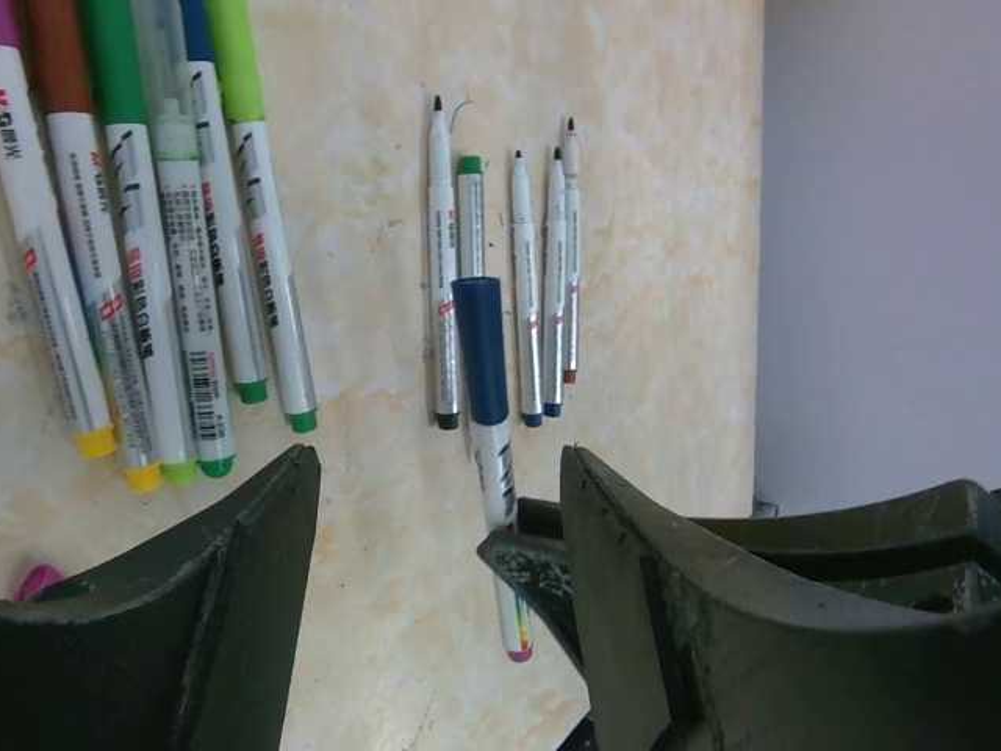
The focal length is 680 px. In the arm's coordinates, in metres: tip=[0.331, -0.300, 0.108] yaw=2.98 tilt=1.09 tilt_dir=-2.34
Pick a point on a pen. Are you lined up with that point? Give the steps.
Pen: pixel (33, 222)
Where the gripper would land if lowered straight down: (235, 429)
Error right in the image ≈ -0.056 m
Error up in the image ≈ 0.055 m
Image right, in the arm's axes = (cos(yaw), sin(yaw)) = (cos(2.98), sin(2.98)) = (-0.987, 0.161)
Image up, in the arm's axes = (-sin(yaw), cos(yaw)) = (-0.161, -0.987)
Move = error right × image right + error up × image up = -0.056 × (-0.987, 0.161) + 0.055 × (-0.161, -0.987) = (0.046, -0.063) m
New position = tip + move = (0.331, -0.300) + (0.046, -0.063) = (0.377, -0.363) m
Distance to move = √(0.046² + (-0.063)²) = 0.078 m
Lined up (within 0.02 m)? 0.078 ≥ 0.02, so no
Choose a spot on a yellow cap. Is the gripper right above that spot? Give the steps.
Yellow cap: pixel (97, 445)
Where the gripper would land if lowered straight down: (235, 429)
Error right in the image ≈ -0.040 m
Error up in the image ≈ -0.001 m
Image right, in the arm's axes = (cos(yaw), sin(yaw)) = (cos(2.98), sin(2.98)) = (-0.987, 0.161)
Image up, in the arm's axes = (-sin(yaw), cos(yaw)) = (-0.161, -0.987)
Move = error right × image right + error up × image up = -0.040 × (-0.987, 0.161) + (-0.001) × (-0.161, -0.987) = (0.040, -0.005) m
New position = tip + move = (0.331, -0.300) + (0.040, -0.005) = (0.371, -0.305) m
Distance to move = √(0.040² + (-0.005)²) = 0.040 m
Lined up (within 0.02 m)? 0.040 ≥ 0.02, so no
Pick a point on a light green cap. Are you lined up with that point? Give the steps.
Light green cap: pixel (235, 63)
Where the gripper would land if lowered straight down: (235, 429)
Error right in the image ≈ -0.002 m
Error up in the image ≈ 0.107 m
Image right, in the arm's axes = (cos(yaw), sin(yaw)) = (cos(2.98), sin(2.98)) = (-0.987, 0.161)
Image up, in the arm's axes = (-sin(yaw), cos(yaw)) = (-0.161, -0.987)
Move = error right × image right + error up × image up = -0.002 × (-0.987, 0.161) + 0.107 × (-0.161, -0.987) = (-0.015, -0.106) m
New position = tip + move = (0.331, -0.300) + (-0.015, -0.106) = (0.316, -0.406) m
Distance to move = √((-0.015)² + (-0.106)²) = 0.107 m
Lined up (within 0.02 m)? 0.107 ≥ 0.02, so no
